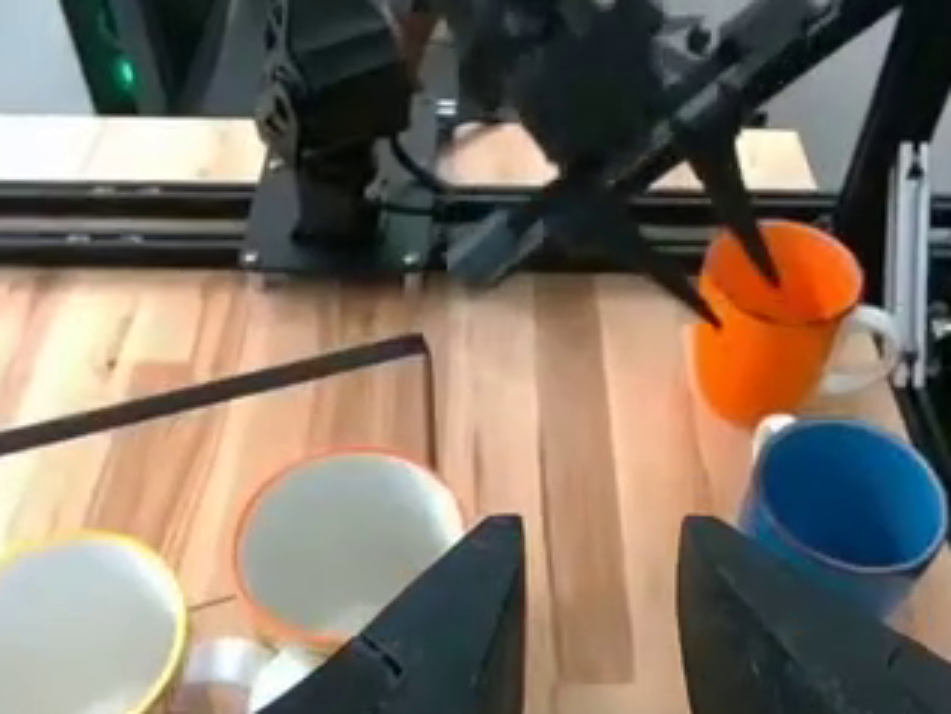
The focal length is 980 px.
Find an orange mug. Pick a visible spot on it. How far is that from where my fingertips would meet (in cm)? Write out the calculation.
Where the fingertips would meet: at (615, 562), depth ≈ 11.0 cm
Orange mug: at (763, 355), depth ≈ 53.2 cm
Forward = object depth - fingertip depth = 53.2 - 11.0 = 42.2 cm
Right of the fingertips ≈ 12.0 cm
Down from the fingertips ≈ -3.9 cm
Distance = sqrt(forward^2 + right^2 + down^2) = sqrt(42.2^2 + 12.0^2 + (-3.9)^2) = 44.0 cm
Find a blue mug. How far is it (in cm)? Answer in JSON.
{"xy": [841, 508], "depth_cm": 47.9}
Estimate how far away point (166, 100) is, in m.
1.789
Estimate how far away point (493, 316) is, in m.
0.657
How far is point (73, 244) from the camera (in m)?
0.670
